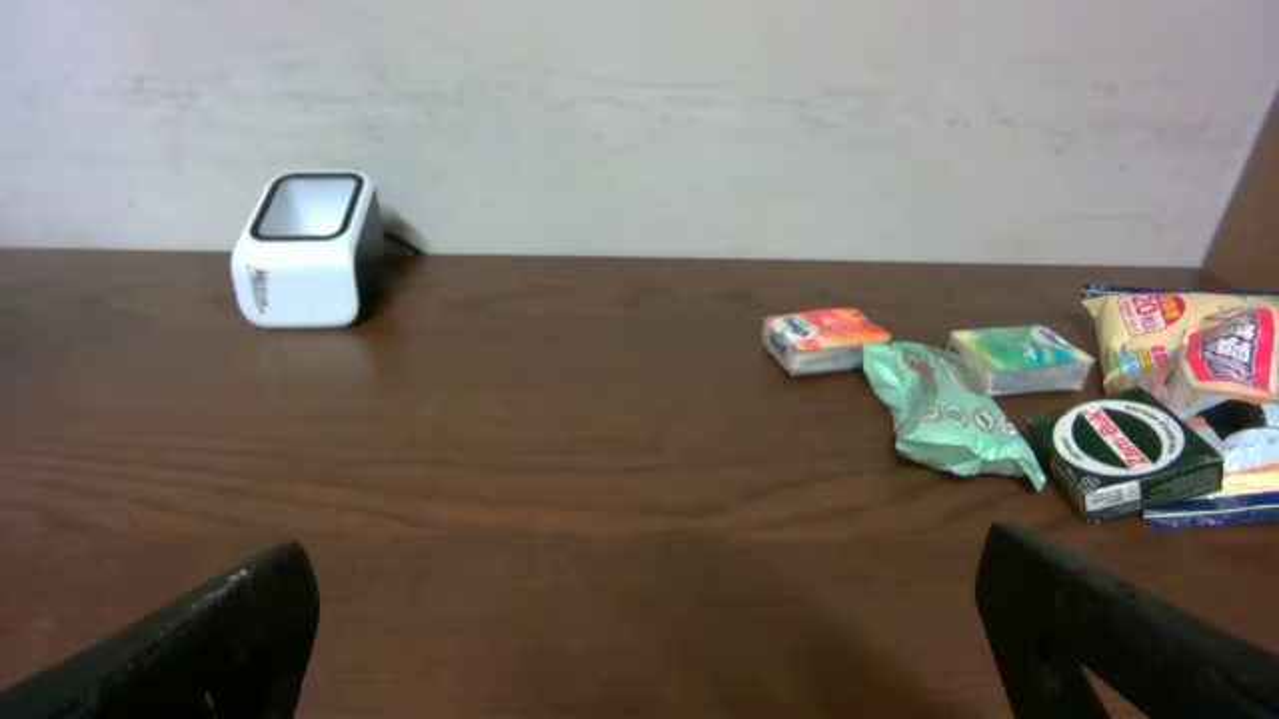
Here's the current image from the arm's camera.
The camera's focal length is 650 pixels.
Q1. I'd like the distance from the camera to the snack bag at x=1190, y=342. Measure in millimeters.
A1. 400 mm or so.

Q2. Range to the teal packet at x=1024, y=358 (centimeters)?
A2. 42.3 cm from the camera.

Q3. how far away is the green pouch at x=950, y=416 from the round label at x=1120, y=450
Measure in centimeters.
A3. About 8.6 cm.

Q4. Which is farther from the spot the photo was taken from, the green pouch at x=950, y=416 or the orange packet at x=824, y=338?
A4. The orange packet, I'd say.

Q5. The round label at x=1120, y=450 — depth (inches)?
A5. The camera is 13.3 in from the round label at x=1120, y=450.

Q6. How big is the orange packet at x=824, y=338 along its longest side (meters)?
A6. close to 0.085 m

